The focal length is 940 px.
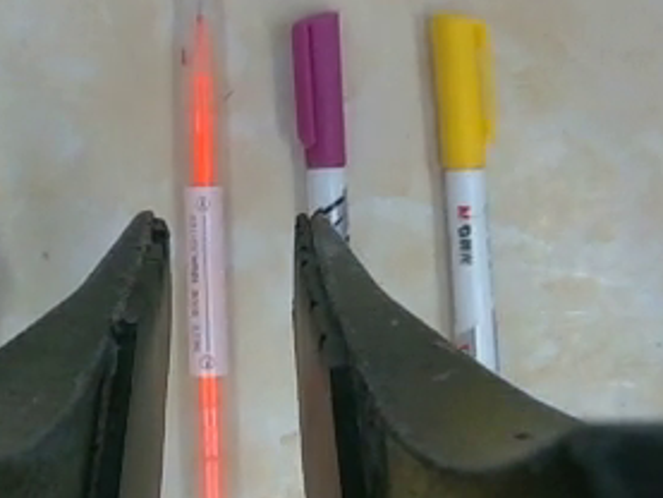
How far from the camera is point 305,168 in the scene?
0.818 feet

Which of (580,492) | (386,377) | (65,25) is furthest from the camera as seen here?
(65,25)

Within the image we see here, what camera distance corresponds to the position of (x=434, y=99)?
25.3 centimetres

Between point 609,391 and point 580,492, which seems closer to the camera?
point 580,492

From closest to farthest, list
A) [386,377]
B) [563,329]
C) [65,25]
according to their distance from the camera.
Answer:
1. [386,377]
2. [65,25]
3. [563,329]

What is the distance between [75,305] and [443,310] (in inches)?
6.45

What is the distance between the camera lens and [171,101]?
0.244 metres

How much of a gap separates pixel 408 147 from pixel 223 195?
5.1 centimetres

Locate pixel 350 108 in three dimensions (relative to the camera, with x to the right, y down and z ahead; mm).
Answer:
(5, -38, 251)

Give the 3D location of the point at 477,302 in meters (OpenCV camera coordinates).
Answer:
(0.037, 0.013, 0.249)

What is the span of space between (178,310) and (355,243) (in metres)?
0.050

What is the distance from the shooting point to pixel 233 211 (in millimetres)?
249

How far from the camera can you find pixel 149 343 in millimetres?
101

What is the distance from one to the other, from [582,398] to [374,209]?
75 millimetres

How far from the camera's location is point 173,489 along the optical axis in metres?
0.251

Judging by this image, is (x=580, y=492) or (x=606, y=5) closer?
(x=580, y=492)

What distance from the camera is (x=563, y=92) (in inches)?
10.18

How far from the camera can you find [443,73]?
0.806 feet

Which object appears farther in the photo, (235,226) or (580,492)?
(235,226)

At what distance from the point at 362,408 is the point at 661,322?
20.3 cm

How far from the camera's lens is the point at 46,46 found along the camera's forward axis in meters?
0.238

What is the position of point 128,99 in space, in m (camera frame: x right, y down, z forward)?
(-0.054, -0.040, 0.242)

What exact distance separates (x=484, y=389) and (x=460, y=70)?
16.7cm
